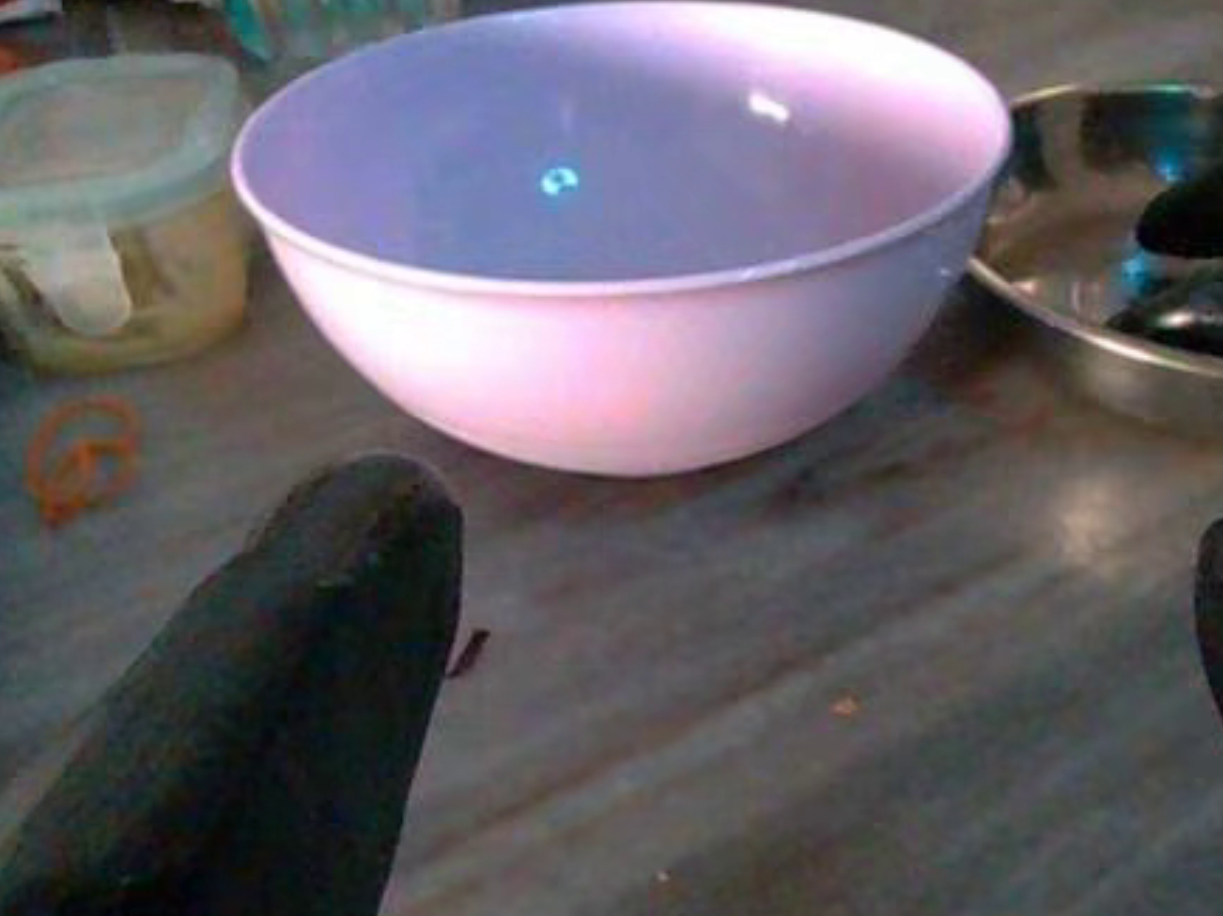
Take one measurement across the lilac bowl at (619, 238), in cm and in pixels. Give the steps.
Real span ≈ 11.5 cm
Endpoints: (266, 238), (976, 238)
Span in the image = 976 − 266 = 710 px
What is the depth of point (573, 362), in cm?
17.1
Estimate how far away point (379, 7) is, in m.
0.346
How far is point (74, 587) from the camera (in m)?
0.207
